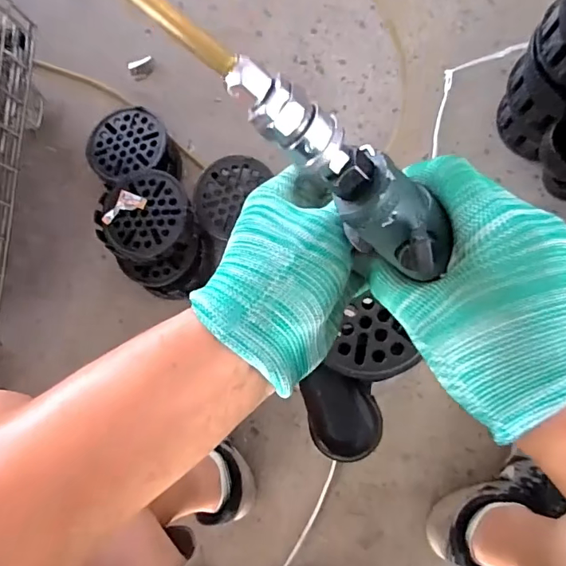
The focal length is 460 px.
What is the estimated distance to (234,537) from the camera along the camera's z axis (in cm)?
70.2

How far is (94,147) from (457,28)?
0.63m

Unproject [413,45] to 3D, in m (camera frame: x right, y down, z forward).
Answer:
(0.222, -0.402, 0.802)

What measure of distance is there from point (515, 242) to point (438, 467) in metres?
0.57

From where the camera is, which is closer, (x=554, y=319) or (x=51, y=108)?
(x=554, y=319)

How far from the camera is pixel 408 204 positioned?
205mm

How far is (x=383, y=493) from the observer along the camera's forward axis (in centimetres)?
68.4

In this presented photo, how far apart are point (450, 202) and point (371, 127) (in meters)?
0.61

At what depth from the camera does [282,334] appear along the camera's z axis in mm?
218

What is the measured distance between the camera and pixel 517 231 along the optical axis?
199mm

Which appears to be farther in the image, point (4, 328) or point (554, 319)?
point (4, 328)

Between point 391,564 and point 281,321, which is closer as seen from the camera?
point 281,321

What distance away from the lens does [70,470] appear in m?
0.20

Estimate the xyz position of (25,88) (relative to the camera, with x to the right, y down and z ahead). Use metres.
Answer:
(-0.364, -0.275, 0.670)

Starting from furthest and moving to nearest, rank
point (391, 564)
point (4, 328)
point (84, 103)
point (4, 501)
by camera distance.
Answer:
point (84, 103) → point (4, 328) → point (391, 564) → point (4, 501)

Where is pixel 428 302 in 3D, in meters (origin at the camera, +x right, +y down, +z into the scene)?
(0.072, 0.010, 0.228)

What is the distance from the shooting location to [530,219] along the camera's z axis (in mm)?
205

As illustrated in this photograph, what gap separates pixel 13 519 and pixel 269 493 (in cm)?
56.8

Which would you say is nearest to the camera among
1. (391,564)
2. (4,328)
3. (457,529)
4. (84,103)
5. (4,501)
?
(4,501)

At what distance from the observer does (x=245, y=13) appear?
80.5 cm

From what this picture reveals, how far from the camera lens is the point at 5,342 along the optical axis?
0.74 metres

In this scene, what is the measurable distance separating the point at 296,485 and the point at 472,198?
23.77 inches

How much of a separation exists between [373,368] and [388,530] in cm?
40.8
